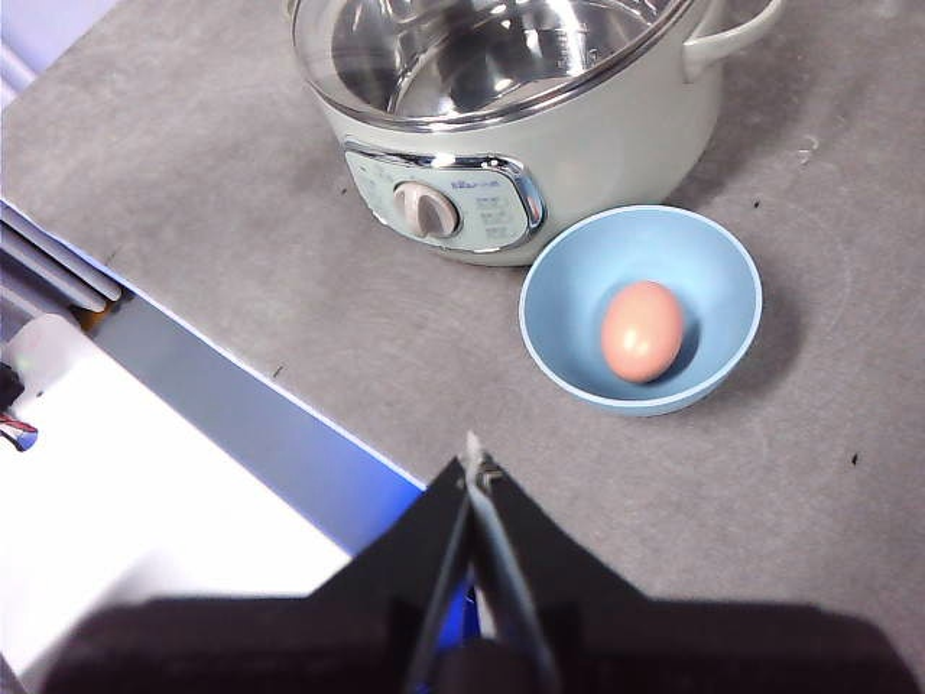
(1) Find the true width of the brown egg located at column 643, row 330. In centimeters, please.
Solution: 4.2 cm
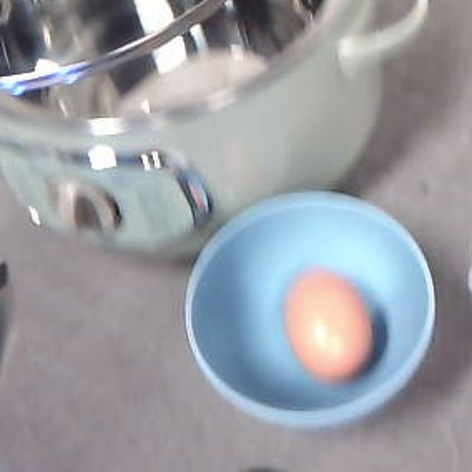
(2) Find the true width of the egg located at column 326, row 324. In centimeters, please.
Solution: 4.3 cm
